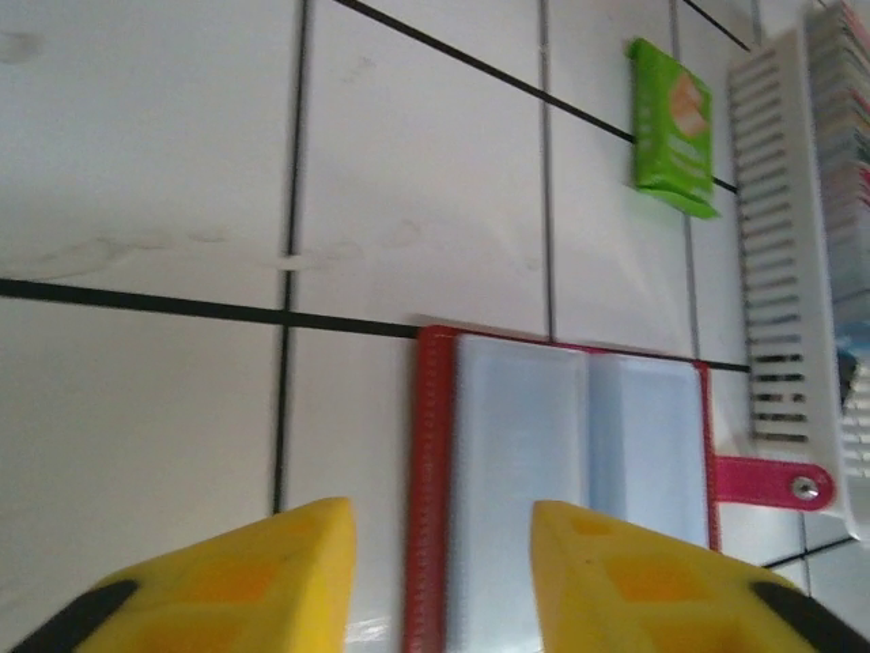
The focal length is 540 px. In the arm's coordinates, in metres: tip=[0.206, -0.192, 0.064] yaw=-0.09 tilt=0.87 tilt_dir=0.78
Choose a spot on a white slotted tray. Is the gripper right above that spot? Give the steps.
White slotted tray: pixel (783, 255)
Spot straight below the gripper: (308, 491)
Gap right in the picture ≈ 0.235 m
Gap up in the picture ≈ 0.099 m
Picture right, in the arm's axes = (cos(yaw), sin(yaw)) = (cos(-0.09), sin(-0.09)) = (0.996, -0.090)
Picture up, in the arm's axes = (-sin(yaw), cos(yaw)) = (0.090, 0.996)
Move = gap right × picture right + gap up × picture up = 0.235 × (0.996, -0.090) + 0.099 × (0.090, 0.996) = (0.243, 0.077) m
Goal = tip + move = (0.206, -0.192) + (0.243, 0.077) = (0.449, -0.115) m
Distance to move = √(0.243² + 0.077²) = 0.255 m
Lined up (within 0.02 m)? 0.255 ≥ 0.02, so no
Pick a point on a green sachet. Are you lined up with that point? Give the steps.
Green sachet: pixel (672, 101)
Spot straight below the gripper: (308, 491)
Gap right in the picture ≈ 0.159 m
Gap up in the picture ≈ 0.159 m
Picture right, in the arm's axes = (cos(yaw), sin(yaw)) = (cos(-0.09), sin(-0.09)) = (0.996, -0.090)
Picture up, in the arm's axes = (-sin(yaw), cos(yaw)) = (0.090, 0.996)
Move = gap right × picture right + gap up × picture up = 0.159 × (0.996, -0.090) + 0.159 × (0.090, 0.996) = (0.173, 0.144) m
Goal = tip + move = (0.206, -0.192) + (0.173, 0.144) = (0.379, -0.048) m
Distance to move = √(0.173² + 0.144²) = 0.225 m
Lined up (within 0.02 m)? 0.225 ≥ 0.02, so no
